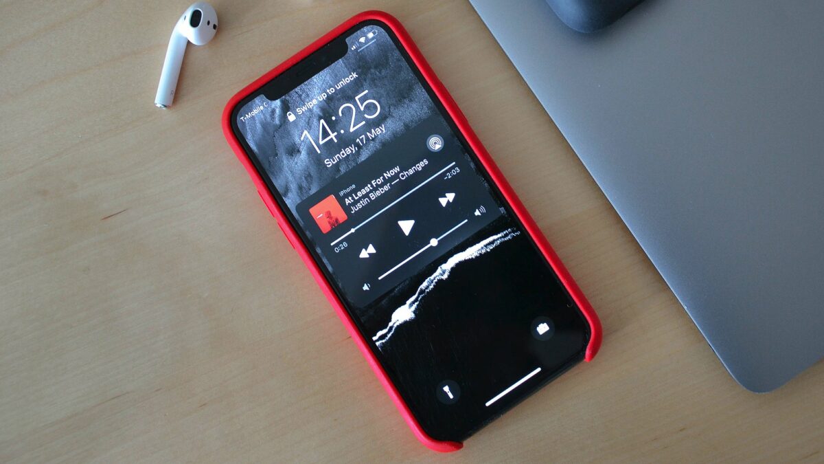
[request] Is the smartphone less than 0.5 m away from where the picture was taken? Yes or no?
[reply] Yes
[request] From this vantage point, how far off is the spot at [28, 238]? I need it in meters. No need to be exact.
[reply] Roughly 0.31 m
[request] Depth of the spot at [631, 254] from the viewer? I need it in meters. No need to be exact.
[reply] Roughly 0.30 m
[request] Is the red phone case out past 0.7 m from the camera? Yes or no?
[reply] No
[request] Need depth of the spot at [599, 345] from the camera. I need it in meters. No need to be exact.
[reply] Roughly 0.29 m
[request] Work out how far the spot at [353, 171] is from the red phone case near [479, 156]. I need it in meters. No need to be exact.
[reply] Roughly 0.04 m
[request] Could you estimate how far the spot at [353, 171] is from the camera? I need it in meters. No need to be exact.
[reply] Roughly 0.30 m
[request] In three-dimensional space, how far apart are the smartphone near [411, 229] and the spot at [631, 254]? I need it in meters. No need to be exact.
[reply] Roughly 0.08 m
